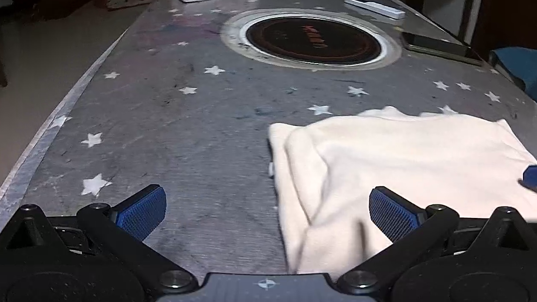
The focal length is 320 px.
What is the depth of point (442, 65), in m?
0.469
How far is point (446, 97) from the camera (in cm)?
37.9
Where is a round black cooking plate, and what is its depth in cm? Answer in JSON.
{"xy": [303, 39], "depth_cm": 53.6}
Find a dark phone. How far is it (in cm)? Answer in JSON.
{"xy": [416, 42], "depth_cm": 52.3}
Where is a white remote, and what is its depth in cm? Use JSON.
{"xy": [390, 12], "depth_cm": 68.7}
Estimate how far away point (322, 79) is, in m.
0.399
